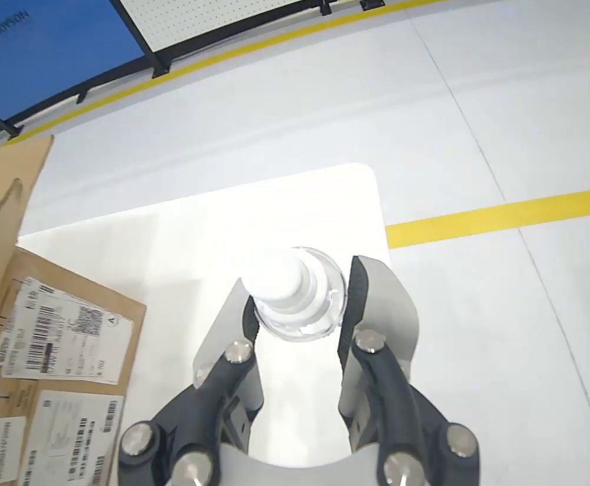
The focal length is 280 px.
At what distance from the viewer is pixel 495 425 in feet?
2.075

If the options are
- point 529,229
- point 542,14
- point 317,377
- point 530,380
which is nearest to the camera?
point 317,377

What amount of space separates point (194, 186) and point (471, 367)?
1.382 meters

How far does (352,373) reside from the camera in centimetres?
8.4

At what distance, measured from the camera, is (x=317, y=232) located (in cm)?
35.1

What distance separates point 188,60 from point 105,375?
237.1 cm

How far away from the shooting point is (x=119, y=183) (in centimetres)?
165.8

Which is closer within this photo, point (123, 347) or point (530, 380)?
point (123, 347)

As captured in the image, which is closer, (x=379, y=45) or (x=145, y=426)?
(x=145, y=426)

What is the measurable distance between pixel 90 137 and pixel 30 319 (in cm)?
221.0

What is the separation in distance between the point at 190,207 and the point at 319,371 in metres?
0.293

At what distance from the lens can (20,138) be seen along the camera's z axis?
7.628ft

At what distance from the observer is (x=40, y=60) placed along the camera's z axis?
200.4 cm

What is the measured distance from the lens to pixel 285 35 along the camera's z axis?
1922 millimetres

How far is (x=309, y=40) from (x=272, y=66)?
29.7 cm

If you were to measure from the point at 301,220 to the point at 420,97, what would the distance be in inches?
51.54

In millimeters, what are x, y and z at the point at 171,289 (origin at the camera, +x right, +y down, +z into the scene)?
(-159, 63, 373)

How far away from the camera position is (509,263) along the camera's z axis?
32.47 inches

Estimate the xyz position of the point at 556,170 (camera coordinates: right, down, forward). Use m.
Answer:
(0.979, -0.274, 0.985)

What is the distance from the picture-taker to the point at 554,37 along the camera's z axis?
131.4 cm

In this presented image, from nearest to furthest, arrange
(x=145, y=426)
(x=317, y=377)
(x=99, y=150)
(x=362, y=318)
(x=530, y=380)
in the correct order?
(x=145, y=426) → (x=362, y=318) → (x=317, y=377) → (x=530, y=380) → (x=99, y=150)

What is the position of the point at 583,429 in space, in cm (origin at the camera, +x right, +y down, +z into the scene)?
(70.0, 45.0, 56.9)

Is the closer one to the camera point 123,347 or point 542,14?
point 123,347
